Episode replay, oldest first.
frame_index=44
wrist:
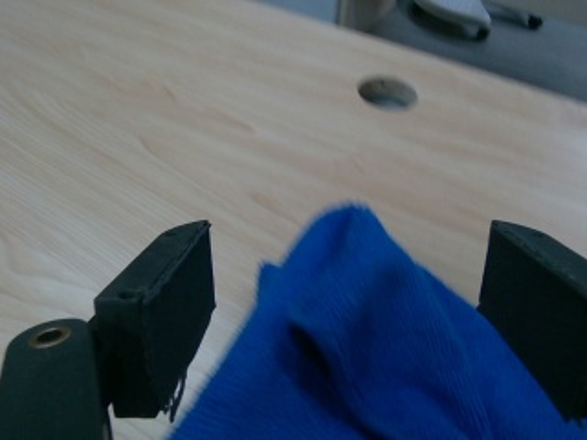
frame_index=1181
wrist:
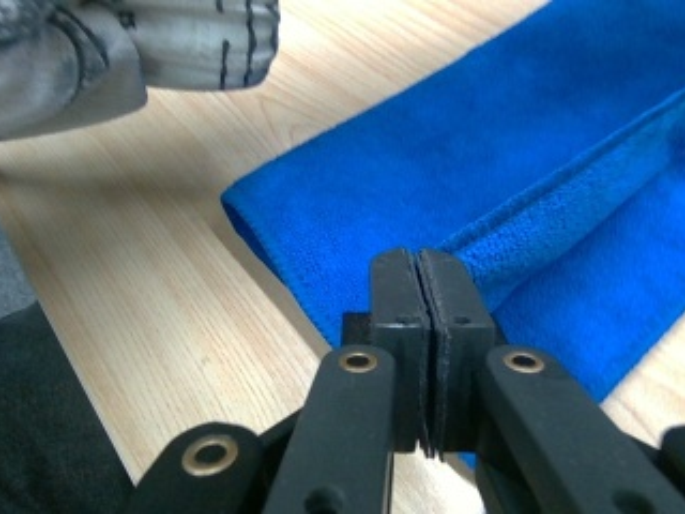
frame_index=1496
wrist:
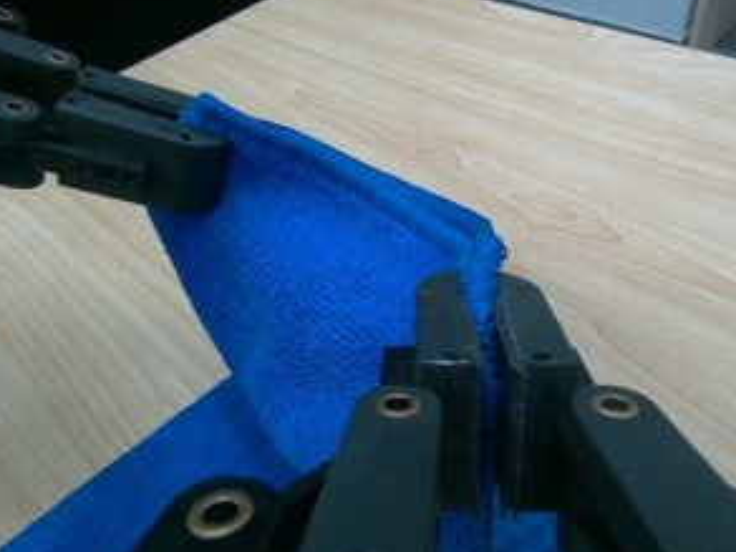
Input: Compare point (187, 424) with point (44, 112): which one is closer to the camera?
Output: Should be point (44, 112).
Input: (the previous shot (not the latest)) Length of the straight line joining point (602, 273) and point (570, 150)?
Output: Around 5.9 centimetres, point to point.
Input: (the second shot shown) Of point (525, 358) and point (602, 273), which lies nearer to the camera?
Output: The closer one is point (525, 358).
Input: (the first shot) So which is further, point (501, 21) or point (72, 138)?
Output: Point (501, 21) is further.
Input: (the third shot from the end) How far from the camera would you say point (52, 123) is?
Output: Approximately 28.3 centimetres.
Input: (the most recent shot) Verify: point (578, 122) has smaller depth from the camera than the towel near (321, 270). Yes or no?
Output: No
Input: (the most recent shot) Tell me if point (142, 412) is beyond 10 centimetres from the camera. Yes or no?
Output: Yes
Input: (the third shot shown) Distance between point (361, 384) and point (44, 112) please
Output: roughly 10.4 centimetres
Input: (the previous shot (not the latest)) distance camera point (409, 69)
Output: Roughly 24.0 centimetres.
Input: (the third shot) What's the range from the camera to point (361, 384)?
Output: I'd say 10.3 centimetres.
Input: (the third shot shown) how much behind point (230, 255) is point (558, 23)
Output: Roughly 27.0 centimetres.
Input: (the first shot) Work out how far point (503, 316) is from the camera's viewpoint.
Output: Roughly 8.9 centimetres from the viewpoint.
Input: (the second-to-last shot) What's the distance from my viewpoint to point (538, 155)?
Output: Approximately 19.5 centimetres.
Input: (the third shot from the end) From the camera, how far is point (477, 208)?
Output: Point (477, 208) sits about 24.5 centimetres away.
